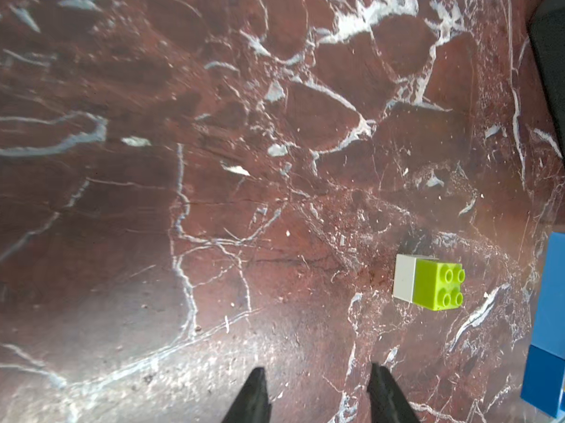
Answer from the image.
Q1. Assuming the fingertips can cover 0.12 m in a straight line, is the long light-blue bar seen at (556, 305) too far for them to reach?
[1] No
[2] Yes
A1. 2

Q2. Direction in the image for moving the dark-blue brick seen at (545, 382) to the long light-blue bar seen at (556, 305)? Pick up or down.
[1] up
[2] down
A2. 1

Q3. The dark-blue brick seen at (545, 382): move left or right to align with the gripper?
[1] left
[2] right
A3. 1

